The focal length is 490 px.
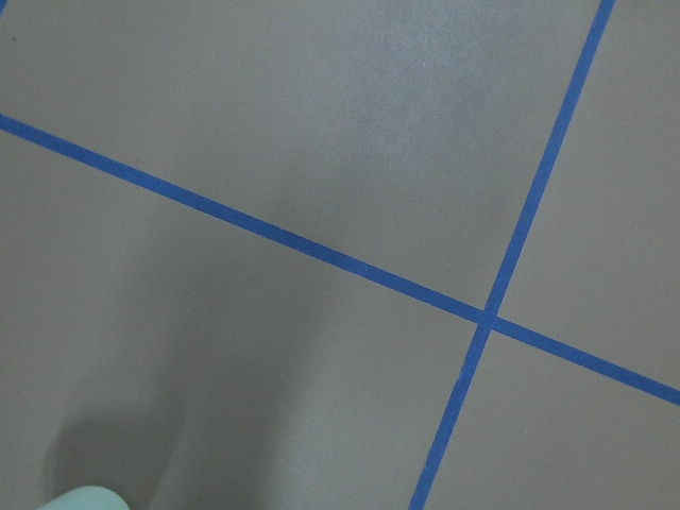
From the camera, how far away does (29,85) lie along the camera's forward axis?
1.119ft

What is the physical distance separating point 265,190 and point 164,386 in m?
0.150

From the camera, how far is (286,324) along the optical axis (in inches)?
13.30

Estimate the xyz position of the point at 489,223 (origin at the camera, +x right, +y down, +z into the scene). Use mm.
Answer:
(106, -21, 350)

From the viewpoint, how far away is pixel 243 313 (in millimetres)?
337

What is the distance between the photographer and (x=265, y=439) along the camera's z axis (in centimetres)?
33.2

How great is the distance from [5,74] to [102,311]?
18.0 cm

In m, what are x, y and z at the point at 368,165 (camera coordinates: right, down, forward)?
(0.020, -0.063, 0.349)

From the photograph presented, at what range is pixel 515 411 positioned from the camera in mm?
342

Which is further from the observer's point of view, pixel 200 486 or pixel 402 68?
pixel 402 68

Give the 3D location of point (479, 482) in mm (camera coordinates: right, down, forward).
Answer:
(96, 158, 337)

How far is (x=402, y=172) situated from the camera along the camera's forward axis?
35.0cm

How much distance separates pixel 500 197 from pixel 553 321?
9.6 centimetres

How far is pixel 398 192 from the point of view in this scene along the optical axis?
1.144ft

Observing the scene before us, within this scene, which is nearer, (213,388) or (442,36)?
(213,388)

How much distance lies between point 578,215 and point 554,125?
0.068 metres

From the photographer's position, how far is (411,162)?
0.351m

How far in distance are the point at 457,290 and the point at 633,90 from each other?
200 millimetres

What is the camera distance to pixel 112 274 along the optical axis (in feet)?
1.097

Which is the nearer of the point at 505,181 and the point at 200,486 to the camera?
the point at 200,486

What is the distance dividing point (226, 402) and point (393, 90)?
0.248 meters
